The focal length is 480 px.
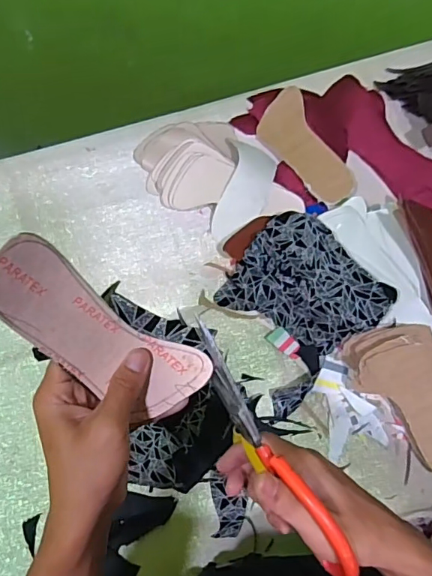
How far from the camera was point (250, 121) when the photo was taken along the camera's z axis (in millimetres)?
704

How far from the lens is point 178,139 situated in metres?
0.667

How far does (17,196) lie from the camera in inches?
25.01

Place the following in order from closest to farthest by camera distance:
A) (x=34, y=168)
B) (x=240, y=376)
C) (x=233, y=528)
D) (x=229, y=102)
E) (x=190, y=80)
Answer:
(x=233, y=528), (x=240, y=376), (x=34, y=168), (x=229, y=102), (x=190, y=80)

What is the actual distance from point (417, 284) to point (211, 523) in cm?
37.5

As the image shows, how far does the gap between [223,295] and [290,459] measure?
30.3cm

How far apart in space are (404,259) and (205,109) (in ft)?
1.114

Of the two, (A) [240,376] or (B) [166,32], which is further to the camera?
(B) [166,32]

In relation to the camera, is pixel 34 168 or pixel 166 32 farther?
pixel 166 32

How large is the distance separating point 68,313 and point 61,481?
0.354 feet

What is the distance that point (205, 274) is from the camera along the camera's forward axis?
0.628m

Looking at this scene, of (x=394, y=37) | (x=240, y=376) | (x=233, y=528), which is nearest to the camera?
(x=233, y=528)

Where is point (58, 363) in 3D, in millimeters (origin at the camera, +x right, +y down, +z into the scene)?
(-103, 49, 301)

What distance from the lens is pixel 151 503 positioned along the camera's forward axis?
530 mm

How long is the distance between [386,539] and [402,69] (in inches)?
25.71

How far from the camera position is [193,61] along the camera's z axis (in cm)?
107.6

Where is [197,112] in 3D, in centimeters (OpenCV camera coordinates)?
(-3.0, -23.9, 71.2)

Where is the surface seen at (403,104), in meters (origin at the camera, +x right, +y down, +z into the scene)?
(0.253, -0.246, 0.733)

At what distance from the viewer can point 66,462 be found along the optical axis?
0.283 meters

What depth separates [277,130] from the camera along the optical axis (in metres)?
0.684

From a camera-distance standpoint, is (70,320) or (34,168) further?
(34,168)

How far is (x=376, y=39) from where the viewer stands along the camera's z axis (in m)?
0.969

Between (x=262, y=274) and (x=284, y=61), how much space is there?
2.028 feet
